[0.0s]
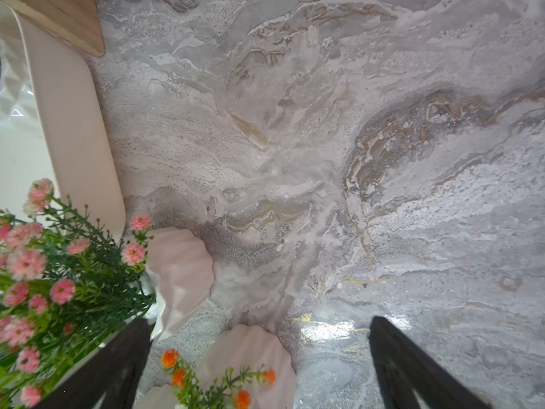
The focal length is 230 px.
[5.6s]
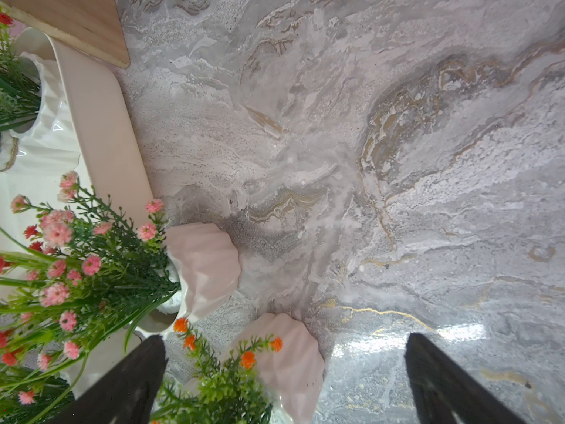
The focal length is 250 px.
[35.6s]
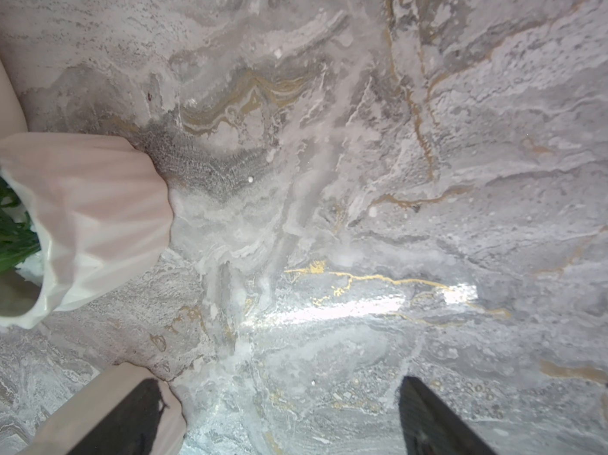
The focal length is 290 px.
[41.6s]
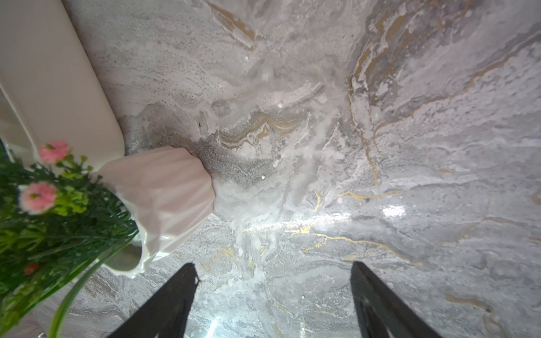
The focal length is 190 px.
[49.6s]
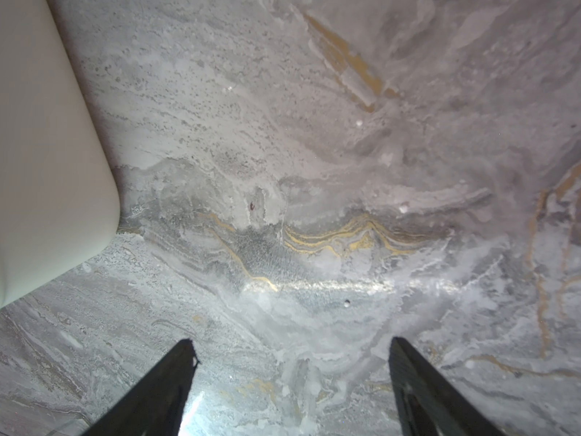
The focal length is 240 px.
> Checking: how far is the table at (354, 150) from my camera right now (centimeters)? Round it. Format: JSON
{"result_cm": 12}
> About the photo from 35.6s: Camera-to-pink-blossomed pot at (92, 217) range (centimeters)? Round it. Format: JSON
{"result_cm": 13}
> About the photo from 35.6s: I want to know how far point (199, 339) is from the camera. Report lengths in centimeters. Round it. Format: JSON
{"result_cm": 21}
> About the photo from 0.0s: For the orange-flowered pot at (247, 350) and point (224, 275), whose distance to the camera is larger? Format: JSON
{"result": "point (224, 275)"}
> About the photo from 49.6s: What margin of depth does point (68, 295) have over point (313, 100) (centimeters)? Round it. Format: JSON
{"result_cm": 13}
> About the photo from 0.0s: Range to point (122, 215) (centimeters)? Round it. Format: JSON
{"result_cm": 25}
